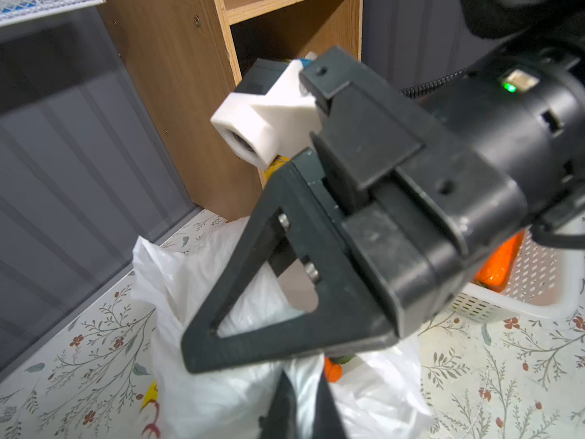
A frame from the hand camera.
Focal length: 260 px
Question: In the camera view, which way is the plastic bag located at [227, 412] from the white basket located at [541, 292]: left or right?
Answer: left

Question: Does the white basket located at [541, 292] lie farther from the camera than the plastic bag located at [227, 412], or closer to it?
Answer: farther

